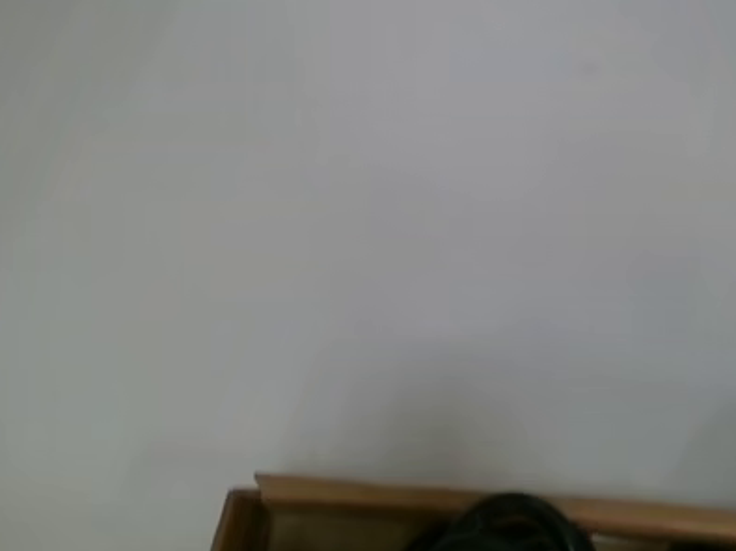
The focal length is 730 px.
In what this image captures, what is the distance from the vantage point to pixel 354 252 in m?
0.28

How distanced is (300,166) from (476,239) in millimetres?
75

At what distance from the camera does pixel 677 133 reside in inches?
12.37

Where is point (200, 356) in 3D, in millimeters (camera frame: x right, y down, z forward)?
(-59, 29, 267)

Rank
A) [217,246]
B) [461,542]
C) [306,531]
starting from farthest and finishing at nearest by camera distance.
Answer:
[217,246] → [306,531] → [461,542]

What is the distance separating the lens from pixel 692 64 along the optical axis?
0.33 meters

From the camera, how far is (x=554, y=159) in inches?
11.99

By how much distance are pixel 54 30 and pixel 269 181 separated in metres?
0.11

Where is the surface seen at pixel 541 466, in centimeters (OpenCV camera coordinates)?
(6.4, 7.0, 26.1)

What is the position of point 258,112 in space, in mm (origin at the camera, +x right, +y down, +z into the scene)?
(-43, -65, 302)

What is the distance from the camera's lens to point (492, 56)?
320 millimetres

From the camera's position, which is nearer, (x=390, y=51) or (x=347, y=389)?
(x=347, y=389)

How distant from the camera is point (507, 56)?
0.32 metres

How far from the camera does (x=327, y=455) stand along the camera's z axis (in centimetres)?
25.8

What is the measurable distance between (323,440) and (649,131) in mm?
193

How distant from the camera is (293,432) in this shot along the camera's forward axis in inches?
10.23

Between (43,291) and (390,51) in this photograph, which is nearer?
(43,291)

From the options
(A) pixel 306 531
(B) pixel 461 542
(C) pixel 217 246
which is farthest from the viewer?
(C) pixel 217 246

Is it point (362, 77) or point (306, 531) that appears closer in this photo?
point (306, 531)

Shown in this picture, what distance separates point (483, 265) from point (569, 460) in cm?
8.2

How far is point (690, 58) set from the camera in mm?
328

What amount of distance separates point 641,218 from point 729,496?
0.382 ft
